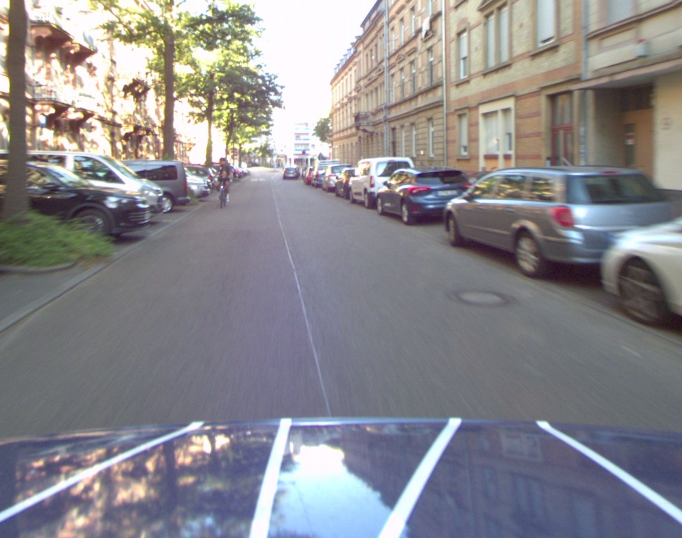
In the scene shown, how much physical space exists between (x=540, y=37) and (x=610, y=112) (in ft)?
13.3

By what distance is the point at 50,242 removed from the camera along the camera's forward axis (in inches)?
313

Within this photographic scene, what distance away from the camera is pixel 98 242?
29.9 feet

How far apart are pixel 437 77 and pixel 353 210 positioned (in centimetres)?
1099

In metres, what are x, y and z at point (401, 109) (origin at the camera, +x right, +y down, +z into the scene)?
(3.88, -10.60, 32.42)

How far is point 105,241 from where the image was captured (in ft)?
30.4

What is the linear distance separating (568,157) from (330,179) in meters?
14.8

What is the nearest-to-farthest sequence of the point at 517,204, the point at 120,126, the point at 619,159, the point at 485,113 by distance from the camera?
1. the point at 517,204
2. the point at 619,159
3. the point at 485,113
4. the point at 120,126

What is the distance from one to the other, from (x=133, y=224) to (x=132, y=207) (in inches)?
14.8

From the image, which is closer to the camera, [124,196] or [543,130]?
[124,196]

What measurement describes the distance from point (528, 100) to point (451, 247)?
9.84m

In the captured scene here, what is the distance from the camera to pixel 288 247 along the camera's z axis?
33.3ft

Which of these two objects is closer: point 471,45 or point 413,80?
point 471,45

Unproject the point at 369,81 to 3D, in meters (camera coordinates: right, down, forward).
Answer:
(2.35, -15.93, 40.86)

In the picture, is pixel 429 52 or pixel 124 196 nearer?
pixel 124 196

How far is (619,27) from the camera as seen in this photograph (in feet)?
39.9

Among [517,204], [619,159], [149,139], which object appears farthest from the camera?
[149,139]

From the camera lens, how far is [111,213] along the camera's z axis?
9.22m

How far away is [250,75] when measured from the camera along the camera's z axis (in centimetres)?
3008

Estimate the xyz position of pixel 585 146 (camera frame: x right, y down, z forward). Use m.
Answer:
(6.58, -3.44, 14.06)

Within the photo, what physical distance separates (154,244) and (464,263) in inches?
257

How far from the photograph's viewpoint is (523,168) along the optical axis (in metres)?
17.7

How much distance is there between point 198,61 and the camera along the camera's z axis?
29029mm
